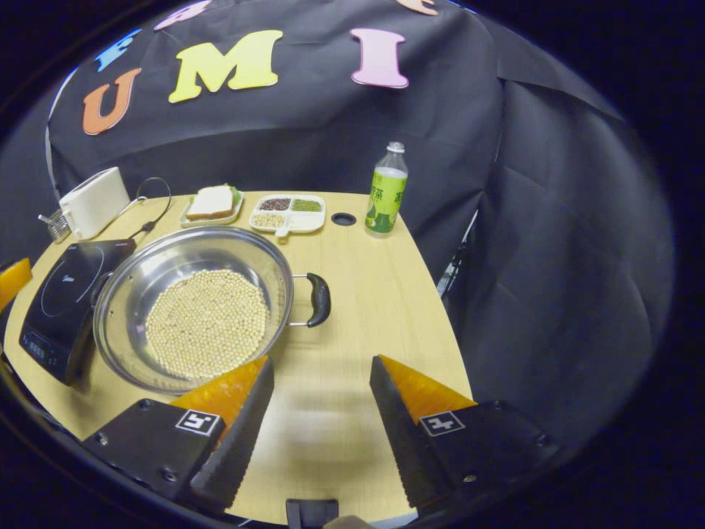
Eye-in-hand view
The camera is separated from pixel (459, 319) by 90.7 cm.
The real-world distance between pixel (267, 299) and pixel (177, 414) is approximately 24.1 cm.
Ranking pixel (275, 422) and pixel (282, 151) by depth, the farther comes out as pixel (282, 151).
